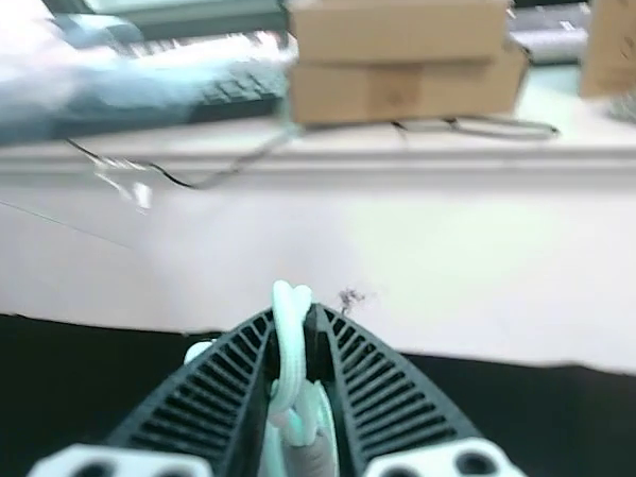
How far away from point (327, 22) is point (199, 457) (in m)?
0.292

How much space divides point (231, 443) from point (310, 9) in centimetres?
28.8

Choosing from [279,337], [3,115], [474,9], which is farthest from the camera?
[3,115]

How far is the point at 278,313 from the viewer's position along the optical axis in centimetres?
12.8

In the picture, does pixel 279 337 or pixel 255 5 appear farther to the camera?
pixel 255 5

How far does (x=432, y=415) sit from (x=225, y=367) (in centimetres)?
4.7

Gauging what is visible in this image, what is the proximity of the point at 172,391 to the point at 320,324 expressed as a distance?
42mm

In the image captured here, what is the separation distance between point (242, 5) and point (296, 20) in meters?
0.256

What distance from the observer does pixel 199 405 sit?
0.310ft

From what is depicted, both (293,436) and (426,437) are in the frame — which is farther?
(293,436)

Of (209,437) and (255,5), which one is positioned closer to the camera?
(209,437)

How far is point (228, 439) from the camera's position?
3.45 inches

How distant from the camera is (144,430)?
8.7 centimetres

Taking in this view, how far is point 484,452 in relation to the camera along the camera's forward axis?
78 mm

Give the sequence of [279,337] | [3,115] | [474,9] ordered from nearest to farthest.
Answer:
[279,337] < [474,9] < [3,115]

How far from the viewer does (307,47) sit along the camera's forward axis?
32.4cm

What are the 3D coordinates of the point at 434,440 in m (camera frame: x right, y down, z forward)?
(0.020, 0.035, 0.084)

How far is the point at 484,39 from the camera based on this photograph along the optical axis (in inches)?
12.20

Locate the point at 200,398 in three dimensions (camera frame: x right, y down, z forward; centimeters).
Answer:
(-2.4, 3.2, 9.7)

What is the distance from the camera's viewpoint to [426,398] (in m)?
0.094

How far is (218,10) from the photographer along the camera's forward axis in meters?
0.535

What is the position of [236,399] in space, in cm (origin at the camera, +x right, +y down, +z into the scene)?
(-1.6, 3.3, 9.7)
